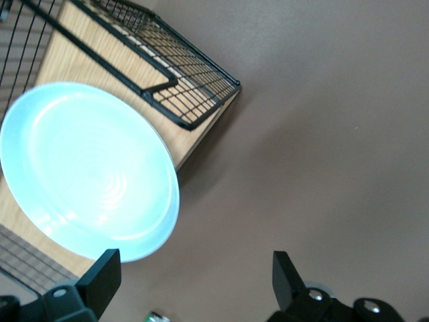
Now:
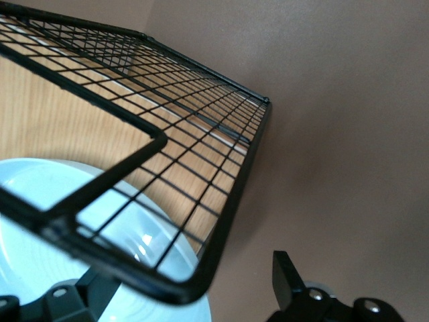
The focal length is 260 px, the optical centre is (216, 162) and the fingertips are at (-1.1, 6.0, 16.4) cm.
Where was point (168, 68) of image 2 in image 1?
[168, 43]
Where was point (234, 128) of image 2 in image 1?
[211, 91]
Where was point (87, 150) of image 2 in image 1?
[114, 87]
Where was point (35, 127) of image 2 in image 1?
[79, 66]
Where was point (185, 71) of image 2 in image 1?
[180, 48]
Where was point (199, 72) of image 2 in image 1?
[191, 51]
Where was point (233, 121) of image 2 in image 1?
[211, 87]
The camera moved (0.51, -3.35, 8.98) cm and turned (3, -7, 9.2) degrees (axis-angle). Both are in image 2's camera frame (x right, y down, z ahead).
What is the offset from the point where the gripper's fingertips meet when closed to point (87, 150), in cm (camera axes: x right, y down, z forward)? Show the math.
In image 1: (114, 87)
Lens distortion: small
With the camera's turn undone = (114, 87) rotated by (-3, 7, -9.2) degrees = (141, 118)
Disparity in x = 141 - 87 = 54 px
Pixels from centre = 141 - 216 = -75 px
Depth = (focal length * move right - pixels from centre * move ahead) / disparity = (260 * 0.51 - (-75) * 8.98) / 54 = (132.6 - (-673.5)) / 54 = 806.1 / 54 = 14.9 cm
Right of the camera = (x - centre x) * depth / focal length = (87 - 216) * 14.9 / 260 = -7.4 cm
Down from the camera = (y - centre y) * depth / focal length = (150 - 162) * 14.9 / 260 = -0.7 cm
From the fingertips = (right, down, depth) - fingertips = (-7.4, -0.7, 14.9) - (-1.1, 6.0, 16.4) = (-6.3, -6.7, -1.5) cm
Between the fingers? no
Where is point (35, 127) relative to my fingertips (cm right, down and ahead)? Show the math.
In image 1: (79, 66)
Lens distortion: small
With the camera's turn undone = (79, 66) rotated by (-3, 7, -9.2) degrees = (108, 105)
Disparity in x = 108 - 35 = 73 px
Pixels from centre = 108 - 216 = -108 px
Depth = (focal length * move right - pixels from centre * move ahead) / disparity = (260 * 0.51 - (-108) * 8.98) / 73 = (132.6 - (-969.84)) / 73 = 1102.44 / 73 = 15.1 cm
Right of the camera = (x - centre x) * depth / focal length = (35 - 216) * 15.1 / 260 = -10.5 cm
Down from the camera = (y - centre y) * depth / focal length = (127 - 162) * 15.1 / 260 = -2.0 cm
From the fingertips = (right, down, depth) - fingertips = (-10.5, -2.0, 15.1) - (-1.1, 6.0, 16.4) = (-9.4, -8.0, -1.3) cm
Between the fingers? no
